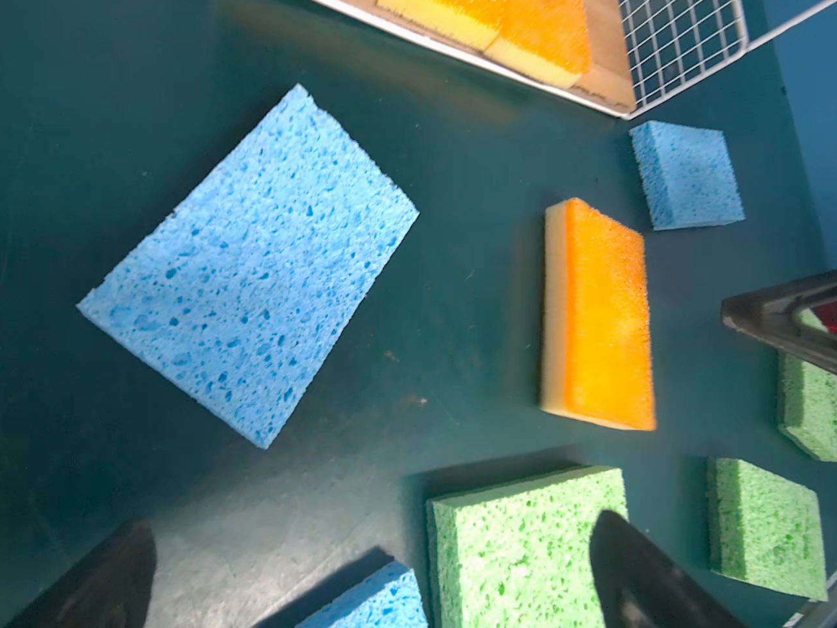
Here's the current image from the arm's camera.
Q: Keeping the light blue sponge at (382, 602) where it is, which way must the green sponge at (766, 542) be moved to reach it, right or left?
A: Left
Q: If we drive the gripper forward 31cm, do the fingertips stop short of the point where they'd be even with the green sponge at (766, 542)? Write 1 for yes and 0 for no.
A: 0
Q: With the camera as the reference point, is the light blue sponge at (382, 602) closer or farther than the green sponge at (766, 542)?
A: Closer
